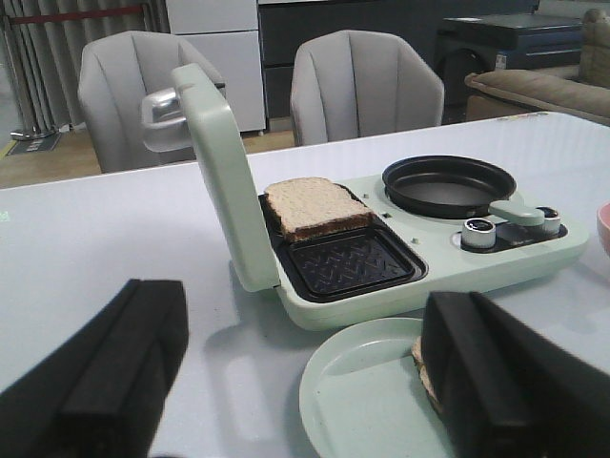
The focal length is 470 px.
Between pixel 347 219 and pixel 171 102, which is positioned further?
pixel 347 219

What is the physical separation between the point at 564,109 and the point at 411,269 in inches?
53.74

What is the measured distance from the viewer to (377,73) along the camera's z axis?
1.45 meters

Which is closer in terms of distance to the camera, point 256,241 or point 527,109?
point 256,241

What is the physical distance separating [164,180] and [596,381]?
834 mm

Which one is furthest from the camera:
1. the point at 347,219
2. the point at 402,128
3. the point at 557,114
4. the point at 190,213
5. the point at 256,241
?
the point at 402,128

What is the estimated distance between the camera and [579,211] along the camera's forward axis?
0.68m

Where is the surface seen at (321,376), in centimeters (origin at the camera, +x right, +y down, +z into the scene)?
(1.4, 14.7, 41.1)

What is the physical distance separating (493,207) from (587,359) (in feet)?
0.55

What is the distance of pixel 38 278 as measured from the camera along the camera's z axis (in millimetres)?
585

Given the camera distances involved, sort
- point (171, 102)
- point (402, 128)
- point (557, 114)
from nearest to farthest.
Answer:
point (171, 102), point (557, 114), point (402, 128)

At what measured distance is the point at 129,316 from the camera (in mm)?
92

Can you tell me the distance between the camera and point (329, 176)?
835mm

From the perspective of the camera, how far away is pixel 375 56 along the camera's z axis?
1.45 metres

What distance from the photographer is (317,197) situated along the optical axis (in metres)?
0.58

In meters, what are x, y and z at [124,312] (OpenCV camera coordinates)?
(-0.036, 0.021, 0.093)

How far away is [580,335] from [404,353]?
17.8 centimetres

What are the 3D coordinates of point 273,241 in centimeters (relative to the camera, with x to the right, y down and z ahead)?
(-3.7, 3.8, 52.0)

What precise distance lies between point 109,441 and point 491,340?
0.07 metres

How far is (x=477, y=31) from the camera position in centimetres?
215.2

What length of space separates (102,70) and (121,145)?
25.0 cm

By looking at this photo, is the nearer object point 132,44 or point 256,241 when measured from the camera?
point 256,241

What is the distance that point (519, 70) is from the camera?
1940 millimetres
